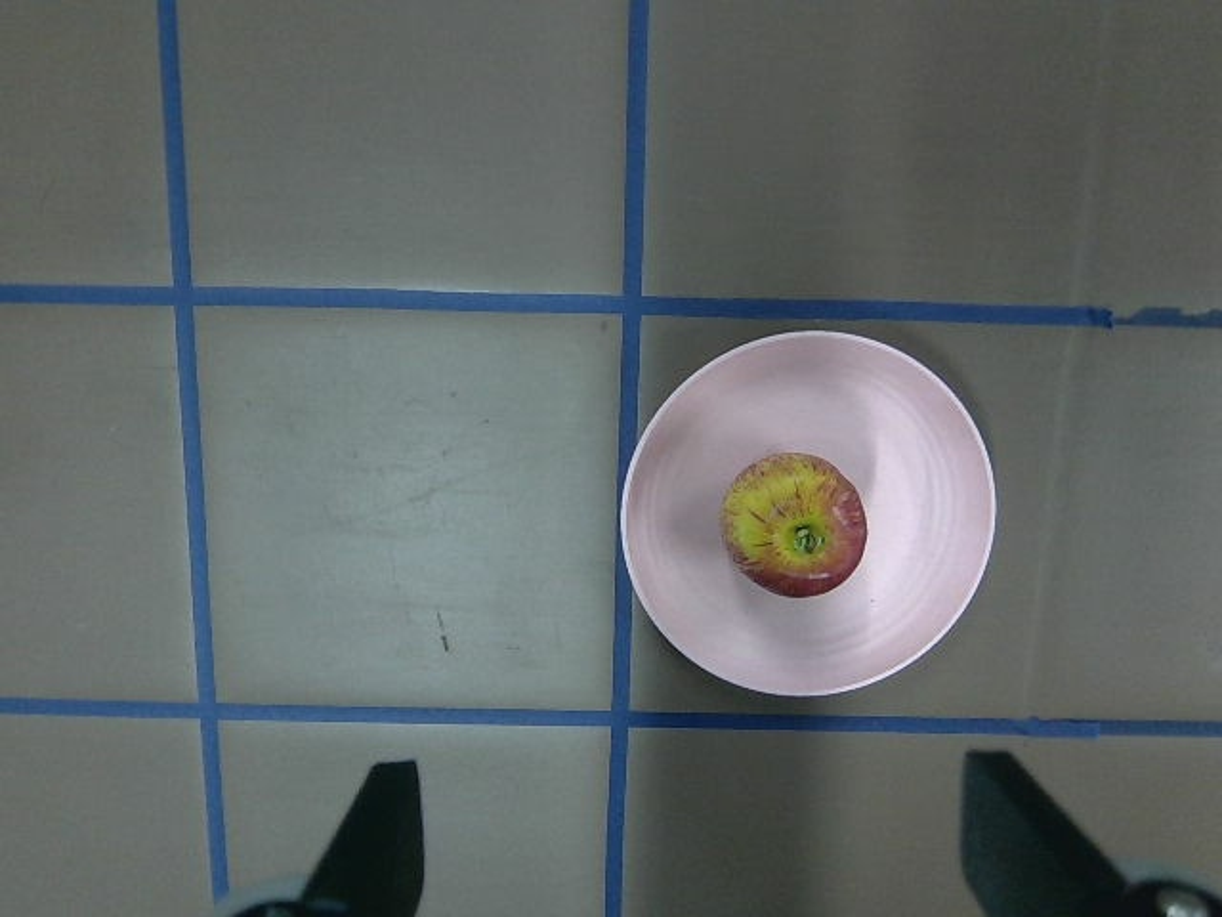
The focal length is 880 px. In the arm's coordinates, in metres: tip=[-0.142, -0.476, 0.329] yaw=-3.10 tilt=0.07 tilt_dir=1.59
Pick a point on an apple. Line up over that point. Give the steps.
Apple: at (793, 524)
Spot straight below the gripper: (641, 467)
Gap right in the image ≈ 0.071 m
Gap up in the image ≈ -0.020 m
Image right, in the arm's axes = (cos(yaw), sin(yaw)) = (cos(-3.10), sin(-3.10)) = (-0.999, -0.042)
Image up, in the arm's axes = (-sin(yaw), cos(yaw)) = (0.042, -0.999)
Move = gap right * image right + gap up * image up = 0.071 * (-0.999, -0.042) + (-0.020) * (0.042, -0.999) = (-0.072, 0.017) m
Goal = tip + move = (-0.142, -0.476) + (-0.072, 0.017) = (-0.214, -0.459) m
Length of the move = sqrt((-0.072)^2 + 0.017^2) = 0.074 m
Lined up before moving (within 0.02 m)? 0.074 >= 0.02, so no
